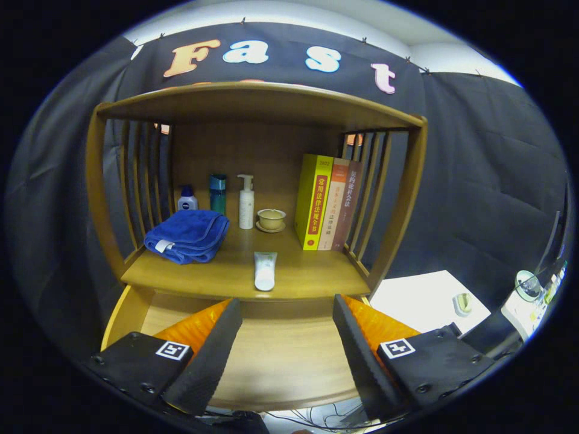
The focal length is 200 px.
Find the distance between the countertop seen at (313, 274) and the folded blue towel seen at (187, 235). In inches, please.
Around 12.7in.
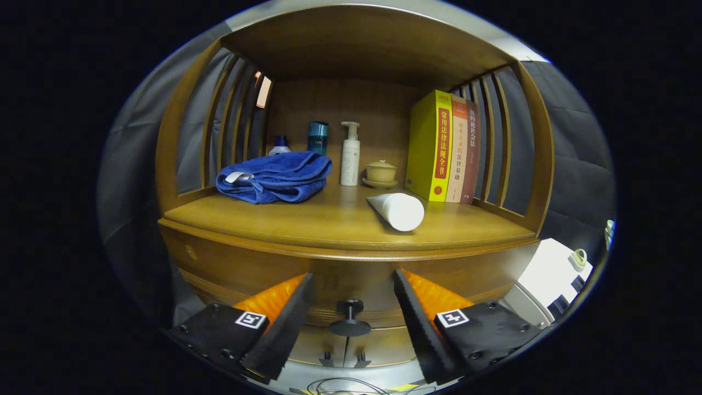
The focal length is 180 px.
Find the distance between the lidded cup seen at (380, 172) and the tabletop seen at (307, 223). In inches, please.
Around 10.8in.
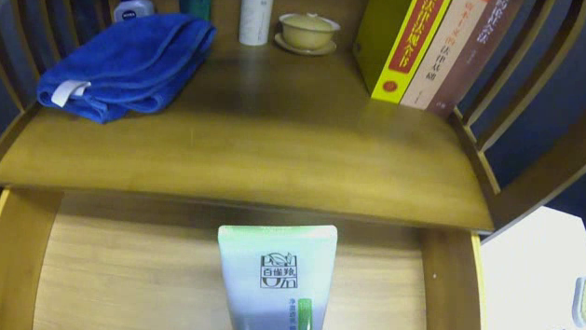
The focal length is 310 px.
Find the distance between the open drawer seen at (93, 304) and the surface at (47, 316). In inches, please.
Around 3.2in.
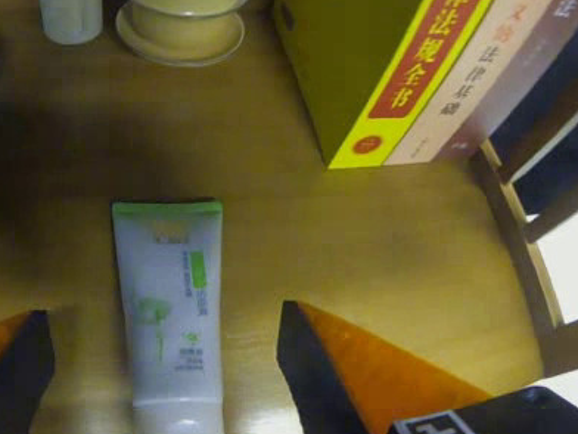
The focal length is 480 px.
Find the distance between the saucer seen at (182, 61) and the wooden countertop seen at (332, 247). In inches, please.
Around 6.7in.
